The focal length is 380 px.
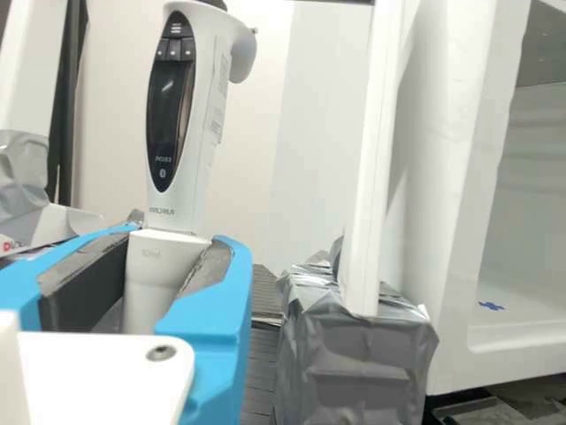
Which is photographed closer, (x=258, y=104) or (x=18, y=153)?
(x=18, y=153)

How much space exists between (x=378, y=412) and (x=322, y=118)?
0.311 metres

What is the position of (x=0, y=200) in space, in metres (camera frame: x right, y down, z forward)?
(-0.201, -0.008, 0.274)

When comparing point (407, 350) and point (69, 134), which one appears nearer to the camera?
point (407, 350)

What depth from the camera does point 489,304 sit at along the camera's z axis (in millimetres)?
426

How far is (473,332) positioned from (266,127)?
34.09 inches

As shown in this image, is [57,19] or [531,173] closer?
[57,19]

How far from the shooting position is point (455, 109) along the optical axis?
28.2 centimetres

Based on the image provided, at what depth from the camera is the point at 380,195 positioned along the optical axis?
0.258 meters

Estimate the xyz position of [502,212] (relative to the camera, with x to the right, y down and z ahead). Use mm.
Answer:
(314, 0, 566)

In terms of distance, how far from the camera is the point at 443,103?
0.958 ft

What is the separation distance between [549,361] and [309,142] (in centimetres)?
32.8

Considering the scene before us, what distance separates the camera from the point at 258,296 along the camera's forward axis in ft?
1.829

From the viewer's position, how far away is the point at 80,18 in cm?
108.2

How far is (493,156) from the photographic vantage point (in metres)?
0.281

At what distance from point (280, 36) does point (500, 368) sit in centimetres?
98.8

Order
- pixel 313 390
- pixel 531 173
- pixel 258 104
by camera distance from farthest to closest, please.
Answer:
pixel 258 104, pixel 531 173, pixel 313 390

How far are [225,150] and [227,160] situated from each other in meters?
0.029

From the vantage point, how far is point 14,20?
288mm

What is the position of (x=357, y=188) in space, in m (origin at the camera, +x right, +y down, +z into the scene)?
(0.048, -0.016, 0.261)

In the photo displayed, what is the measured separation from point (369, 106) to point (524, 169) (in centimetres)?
38.8

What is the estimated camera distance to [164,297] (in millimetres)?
122

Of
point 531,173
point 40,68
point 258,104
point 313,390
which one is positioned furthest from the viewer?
point 258,104
